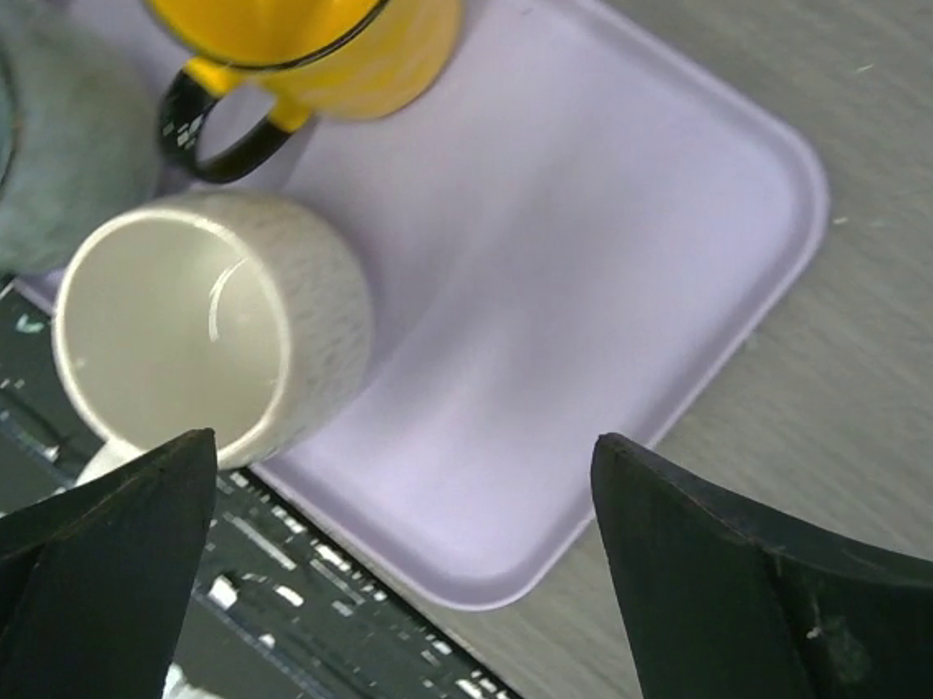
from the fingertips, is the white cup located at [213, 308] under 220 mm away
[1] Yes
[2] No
1
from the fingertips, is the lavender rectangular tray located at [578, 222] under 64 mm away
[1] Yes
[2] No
2
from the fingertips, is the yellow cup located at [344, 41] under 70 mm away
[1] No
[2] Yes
1
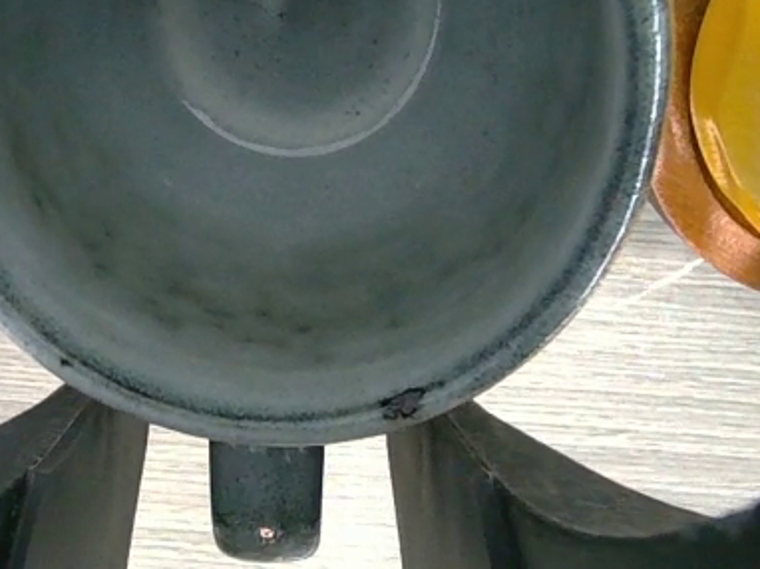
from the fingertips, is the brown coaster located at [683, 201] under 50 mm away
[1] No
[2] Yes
1
